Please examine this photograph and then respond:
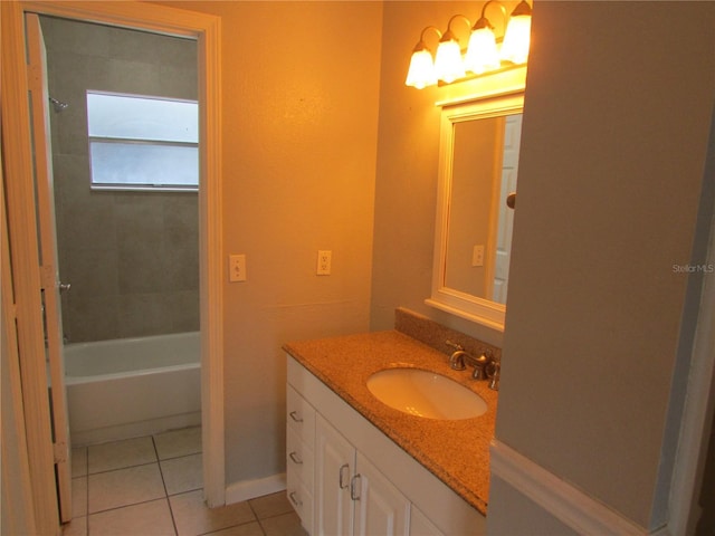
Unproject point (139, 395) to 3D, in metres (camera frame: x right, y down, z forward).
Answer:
(-1.26, 0.74, 2.85)

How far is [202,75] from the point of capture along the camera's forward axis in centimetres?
192

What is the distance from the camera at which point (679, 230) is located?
0.53 m

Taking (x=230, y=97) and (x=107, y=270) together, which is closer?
(x=230, y=97)

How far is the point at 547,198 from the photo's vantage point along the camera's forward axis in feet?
2.22

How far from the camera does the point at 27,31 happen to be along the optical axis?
1744 mm

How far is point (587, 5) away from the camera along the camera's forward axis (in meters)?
0.61

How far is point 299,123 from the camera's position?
2.12m

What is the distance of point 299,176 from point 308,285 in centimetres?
49

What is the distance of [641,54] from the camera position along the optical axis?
1.83 ft

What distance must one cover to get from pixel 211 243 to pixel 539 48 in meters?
1.59

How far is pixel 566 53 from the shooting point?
2.10 feet

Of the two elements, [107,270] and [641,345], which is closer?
[641,345]

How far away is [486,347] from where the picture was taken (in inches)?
68.3

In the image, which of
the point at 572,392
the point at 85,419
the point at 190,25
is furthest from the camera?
the point at 85,419

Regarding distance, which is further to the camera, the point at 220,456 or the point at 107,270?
the point at 107,270

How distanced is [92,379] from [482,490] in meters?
2.43

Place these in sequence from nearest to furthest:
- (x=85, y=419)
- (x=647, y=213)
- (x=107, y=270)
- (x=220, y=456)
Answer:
(x=647, y=213) → (x=220, y=456) → (x=85, y=419) → (x=107, y=270)

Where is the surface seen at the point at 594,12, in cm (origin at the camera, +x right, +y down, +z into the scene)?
(29, -31, 60)

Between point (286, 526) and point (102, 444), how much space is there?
129 centimetres

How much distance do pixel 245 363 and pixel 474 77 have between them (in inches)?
58.7

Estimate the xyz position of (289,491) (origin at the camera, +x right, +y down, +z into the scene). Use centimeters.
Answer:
(-28, 94, 207)

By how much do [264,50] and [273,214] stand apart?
66cm
